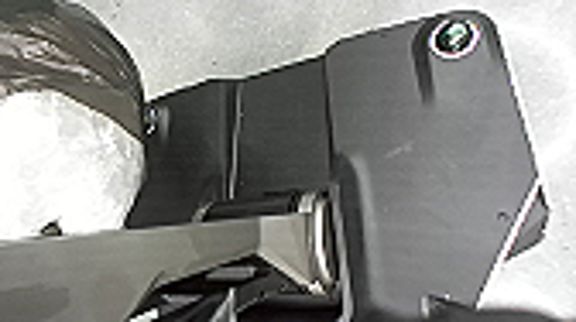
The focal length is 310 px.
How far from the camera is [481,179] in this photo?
37.1 cm

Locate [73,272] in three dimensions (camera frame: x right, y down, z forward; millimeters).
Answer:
(-93, 49, 135)

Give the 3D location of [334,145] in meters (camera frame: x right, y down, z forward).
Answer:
(0.067, -0.022, 0.445)

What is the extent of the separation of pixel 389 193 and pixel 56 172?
0.366m

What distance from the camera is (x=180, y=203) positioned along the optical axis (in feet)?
1.811

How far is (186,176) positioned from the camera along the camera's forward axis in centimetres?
55.7

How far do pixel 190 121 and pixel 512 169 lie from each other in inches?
19.48

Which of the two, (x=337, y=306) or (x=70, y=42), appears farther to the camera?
(x=337, y=306)

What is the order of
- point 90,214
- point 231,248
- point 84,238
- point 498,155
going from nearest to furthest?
point 84,238, point 231,248, point 90,214, point 498,155

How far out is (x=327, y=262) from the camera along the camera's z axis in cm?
33.6

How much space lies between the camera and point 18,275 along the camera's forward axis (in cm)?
11.8

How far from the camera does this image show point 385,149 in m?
0.422

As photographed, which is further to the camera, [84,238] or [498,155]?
[498,155]

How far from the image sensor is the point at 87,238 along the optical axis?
0.143m

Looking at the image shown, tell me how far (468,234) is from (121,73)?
1.405 ft

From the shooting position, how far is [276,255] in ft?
0.918

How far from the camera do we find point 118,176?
0.984ft

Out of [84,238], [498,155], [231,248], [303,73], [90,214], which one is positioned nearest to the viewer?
[84,238]

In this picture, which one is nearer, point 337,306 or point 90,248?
point 90,248

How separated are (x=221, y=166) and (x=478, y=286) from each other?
1.315ft

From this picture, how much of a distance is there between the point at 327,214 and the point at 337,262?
0.223ft

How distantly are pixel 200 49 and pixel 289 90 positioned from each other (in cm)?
44.7

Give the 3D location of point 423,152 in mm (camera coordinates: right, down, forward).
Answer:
(177, -11, 404)
